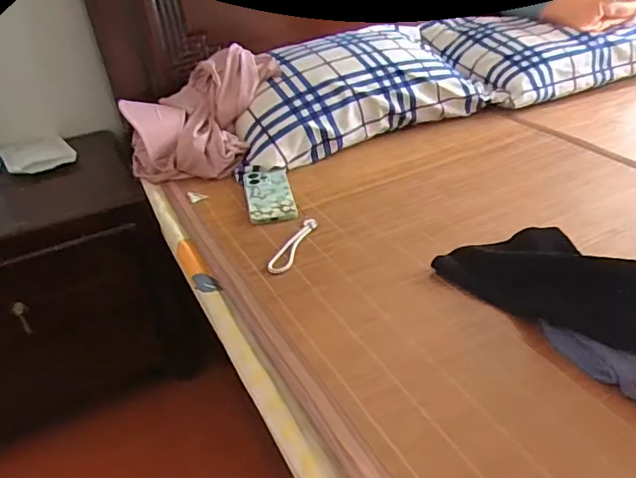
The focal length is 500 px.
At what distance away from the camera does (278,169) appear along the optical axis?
3.064 feet

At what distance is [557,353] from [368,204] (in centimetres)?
37.3

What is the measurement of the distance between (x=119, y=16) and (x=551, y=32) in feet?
3.21

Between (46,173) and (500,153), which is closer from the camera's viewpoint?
(500,153)

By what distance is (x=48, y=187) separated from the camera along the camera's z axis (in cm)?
102.9

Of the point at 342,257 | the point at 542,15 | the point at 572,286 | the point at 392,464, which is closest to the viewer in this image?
the point at 392,464

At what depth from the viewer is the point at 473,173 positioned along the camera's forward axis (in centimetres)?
87.8

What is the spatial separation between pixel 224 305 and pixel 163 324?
0.54 m

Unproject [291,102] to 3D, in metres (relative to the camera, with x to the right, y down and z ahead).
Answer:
(-0.051, -0.264, 0.968)

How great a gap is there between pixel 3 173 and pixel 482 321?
1.03m

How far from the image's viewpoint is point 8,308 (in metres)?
0.86

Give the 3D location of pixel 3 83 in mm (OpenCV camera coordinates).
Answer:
(-697, -344, 1114)

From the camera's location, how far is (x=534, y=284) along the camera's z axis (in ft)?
2.11

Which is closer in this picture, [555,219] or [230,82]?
[555,219]

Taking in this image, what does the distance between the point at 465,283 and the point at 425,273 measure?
0.05 metres

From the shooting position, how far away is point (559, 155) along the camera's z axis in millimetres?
919

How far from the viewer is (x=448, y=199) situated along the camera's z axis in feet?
2.66

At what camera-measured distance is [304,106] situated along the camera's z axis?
960mm

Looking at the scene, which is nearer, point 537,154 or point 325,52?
point 537,154

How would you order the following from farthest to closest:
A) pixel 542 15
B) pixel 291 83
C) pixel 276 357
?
pixel 542 15 → pixel 291 83 → pixel 276 357

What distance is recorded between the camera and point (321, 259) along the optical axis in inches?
28.07

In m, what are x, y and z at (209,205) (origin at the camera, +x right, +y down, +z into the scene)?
(-0.189, -0.058, 0.869)

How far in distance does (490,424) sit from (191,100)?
82.8 centimetres
